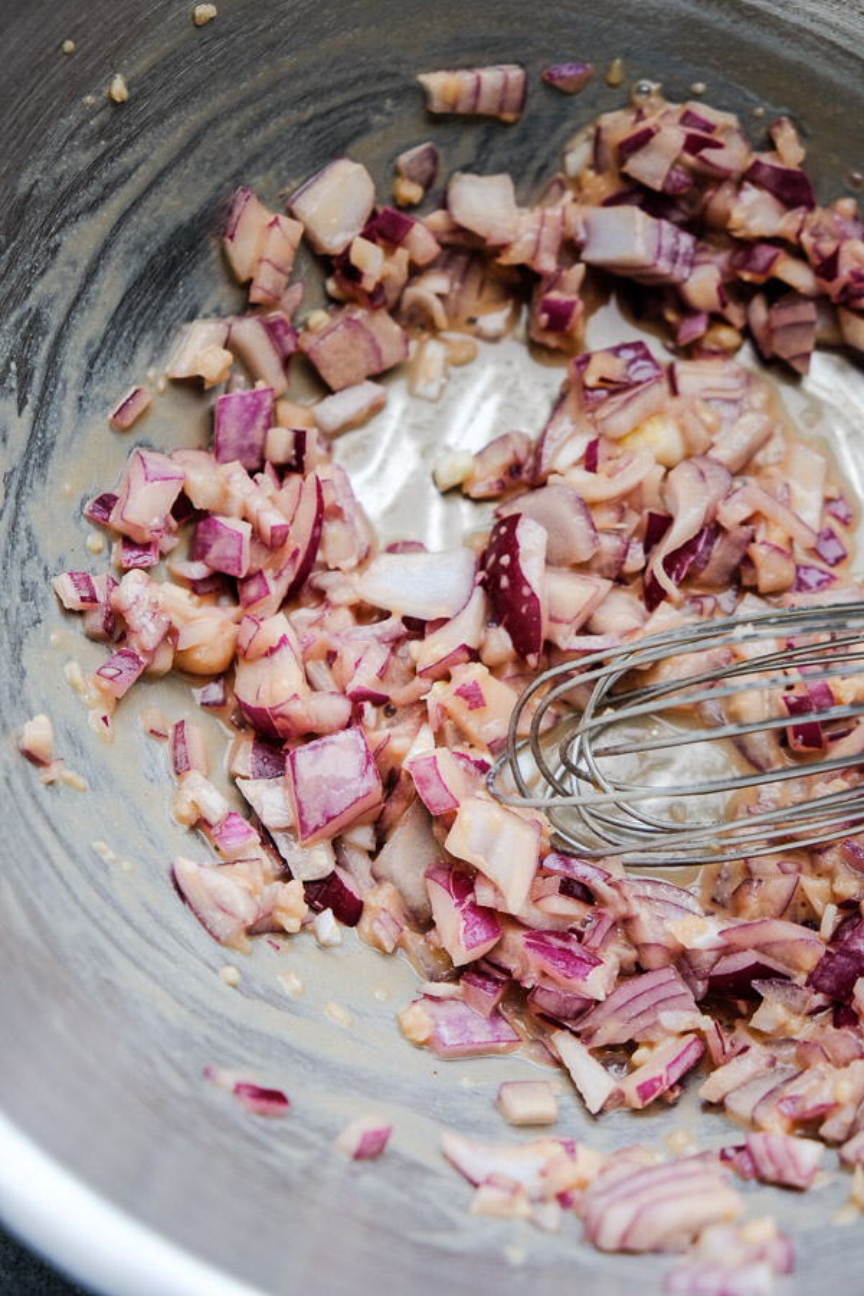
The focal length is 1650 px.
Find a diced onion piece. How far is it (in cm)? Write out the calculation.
Position in the image: (331, 784)
Edge pixels: (307, 844), (354, 729)
Apparent size = sqrt((354 - 307)**2 + (844 - 729)**2) = 124 px
Physical size ~ 1.5 cm
Depth = focal length * physical size / apparent size = 1650 * 1.5 / 124 = 20.0 cm
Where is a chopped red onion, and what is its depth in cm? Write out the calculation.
Position in the image: (657, 1206)
Edge pixels: (585, 1221), (732, 1190)
Apparent size = sqrt((732 - 585)**2 + (1221 - 1190)**2) = 150 px
Physical size ~ 1.6 cm
Depth = focal length * physical size / apparent size = 1650 * 1.6 / 150 = 17.6 cm
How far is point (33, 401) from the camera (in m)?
0.20
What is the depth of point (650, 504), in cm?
22.6
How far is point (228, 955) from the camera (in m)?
0.19
